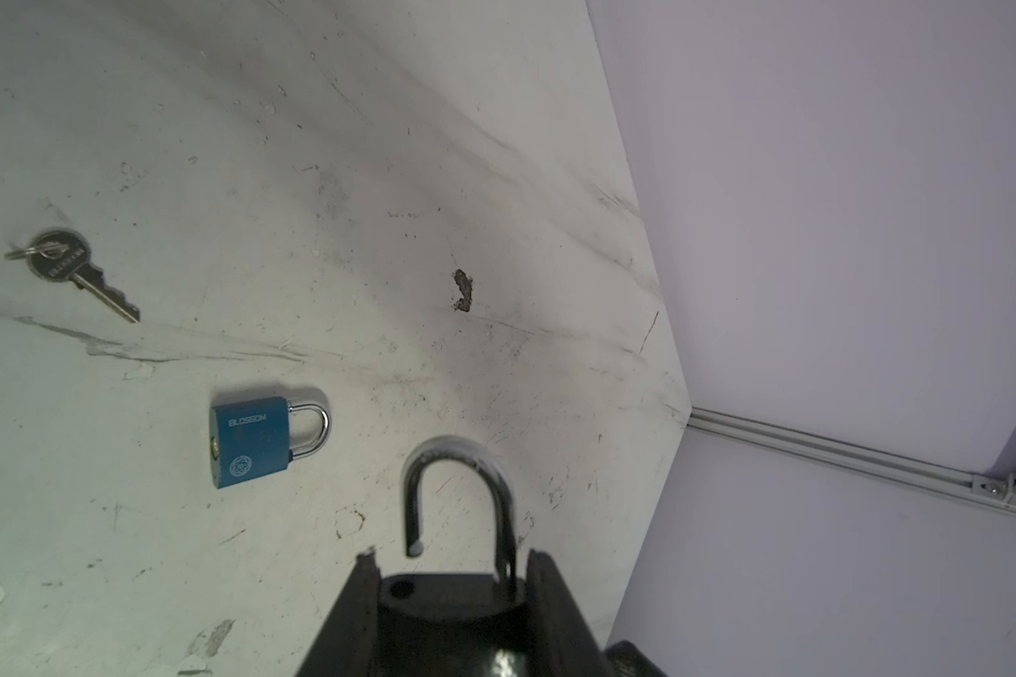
**Teleop here, how wide is the blue lock so I can set the jaws?**
37 mm.

**Find the distance between the blue lock and the camera.**
216 mm.

**Estimate the camera's range to the small key at x=66, y=265.**
170 mm.

**please estimate depth for the black padlock**
85 mm.

**Can u tell how long the blue lock is**
65 mm.

